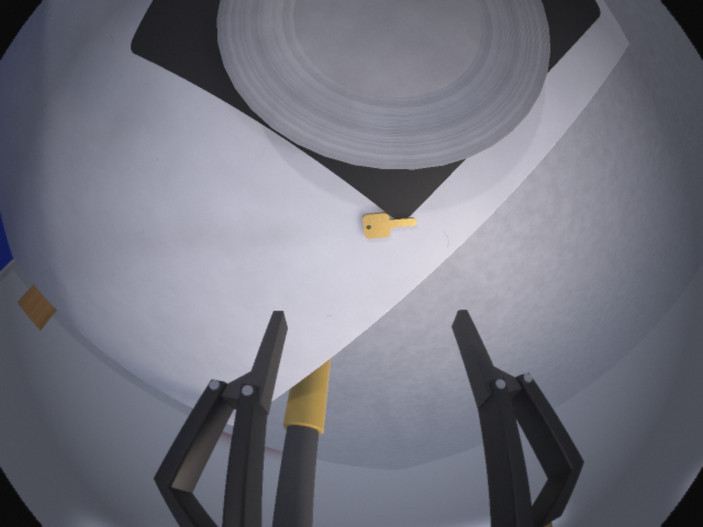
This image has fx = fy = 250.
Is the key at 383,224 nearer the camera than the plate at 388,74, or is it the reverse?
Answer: The plate.
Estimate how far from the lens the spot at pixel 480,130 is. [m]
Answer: 0.141 m.
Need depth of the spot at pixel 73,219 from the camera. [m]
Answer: 0.202 m.
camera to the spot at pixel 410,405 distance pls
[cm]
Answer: 200.2 cm.
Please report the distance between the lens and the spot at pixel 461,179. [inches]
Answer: 7.1 in.
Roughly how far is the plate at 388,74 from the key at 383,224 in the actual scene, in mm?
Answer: 118 mm.
